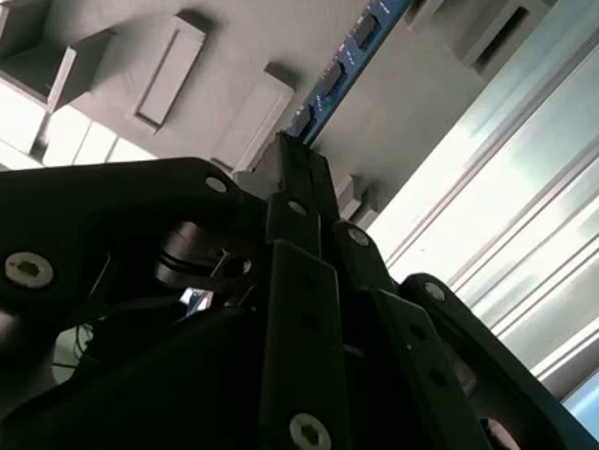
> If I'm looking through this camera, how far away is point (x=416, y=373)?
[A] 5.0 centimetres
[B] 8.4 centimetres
[B] 8.4 centimetres
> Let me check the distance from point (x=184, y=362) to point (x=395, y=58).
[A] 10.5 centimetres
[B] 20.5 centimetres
[B] 20.5 centimetres
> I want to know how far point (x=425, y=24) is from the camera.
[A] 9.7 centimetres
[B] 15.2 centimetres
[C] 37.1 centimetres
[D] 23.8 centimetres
[D] 23.8 centimetres
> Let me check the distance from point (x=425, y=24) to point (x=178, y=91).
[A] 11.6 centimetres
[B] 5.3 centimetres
[A] 11.6 centimetres
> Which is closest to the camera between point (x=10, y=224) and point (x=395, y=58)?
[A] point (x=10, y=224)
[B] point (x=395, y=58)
[A] point (x=10, y=224)
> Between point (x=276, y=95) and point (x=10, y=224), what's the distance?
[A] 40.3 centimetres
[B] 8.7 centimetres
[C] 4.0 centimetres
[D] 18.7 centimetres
[D] 18.7 centimetres
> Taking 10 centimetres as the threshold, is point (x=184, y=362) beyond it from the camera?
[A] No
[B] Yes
[A] No
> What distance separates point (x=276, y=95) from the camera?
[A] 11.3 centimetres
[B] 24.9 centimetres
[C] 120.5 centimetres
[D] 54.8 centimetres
[B] 24.9 centimetres
